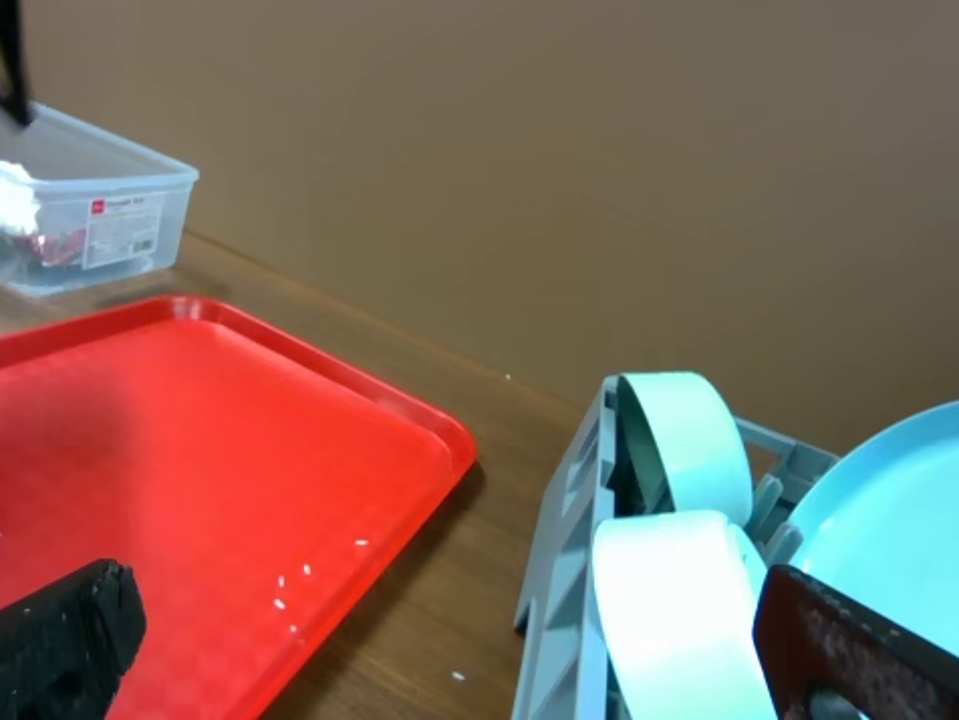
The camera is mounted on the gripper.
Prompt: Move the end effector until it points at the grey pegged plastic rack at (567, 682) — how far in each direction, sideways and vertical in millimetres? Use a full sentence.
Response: In the plane perpendicular to the gripper's axis, the tool must move to align with the grey pegged plastic rack by 42 millimeters to the right and 123 millimeters down.

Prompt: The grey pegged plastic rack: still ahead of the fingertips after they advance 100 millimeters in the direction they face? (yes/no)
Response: No

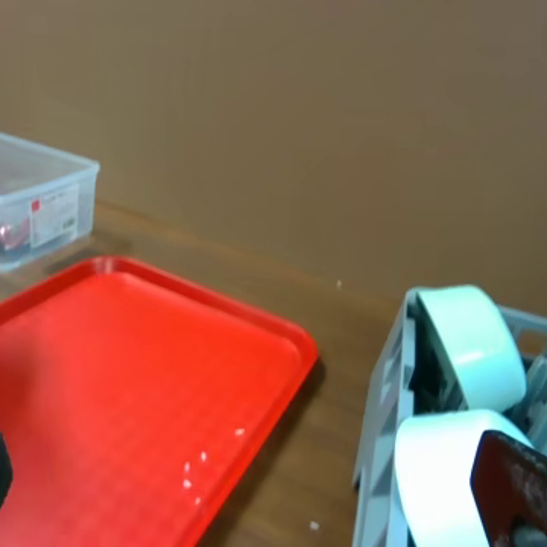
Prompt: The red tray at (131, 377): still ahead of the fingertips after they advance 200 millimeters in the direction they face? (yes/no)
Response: Yes

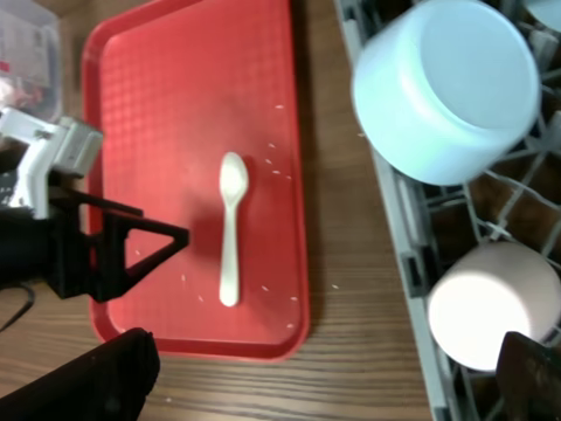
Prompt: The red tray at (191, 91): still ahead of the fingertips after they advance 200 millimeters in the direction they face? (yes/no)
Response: Yes

